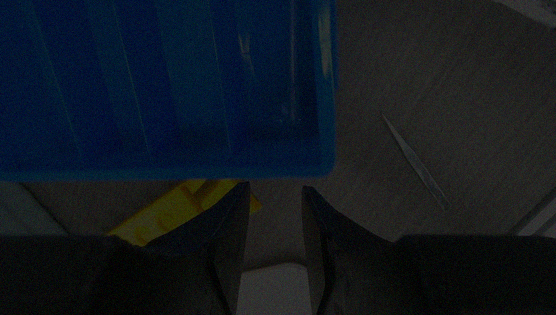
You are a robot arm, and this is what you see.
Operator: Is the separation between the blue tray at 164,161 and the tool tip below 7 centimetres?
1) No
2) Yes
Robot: 1
